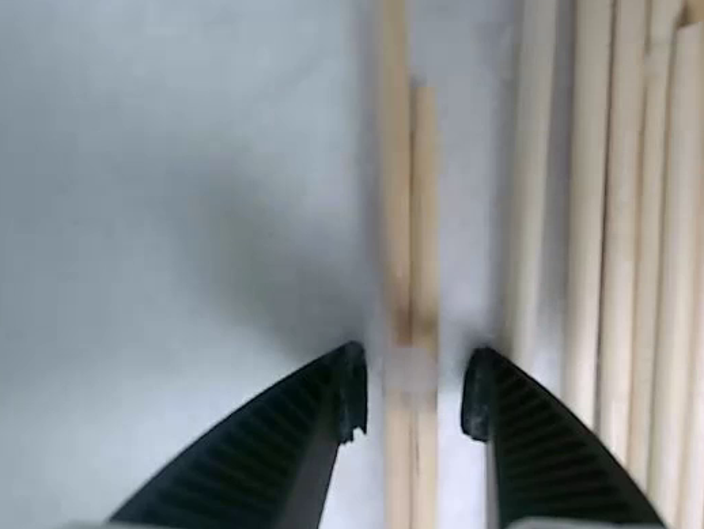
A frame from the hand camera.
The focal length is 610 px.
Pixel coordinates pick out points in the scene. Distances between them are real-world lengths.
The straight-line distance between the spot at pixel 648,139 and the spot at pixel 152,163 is 0.102 metres.
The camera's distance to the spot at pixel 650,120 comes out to 0.120 metres.
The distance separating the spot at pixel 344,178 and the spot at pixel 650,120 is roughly 0.064 metres.
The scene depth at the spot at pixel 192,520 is 0.086 metres.
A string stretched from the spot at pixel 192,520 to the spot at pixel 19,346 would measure 0.078 metres.
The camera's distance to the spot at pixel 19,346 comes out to 0.143 metres.
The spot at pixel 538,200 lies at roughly 0.126 metres from the camera.
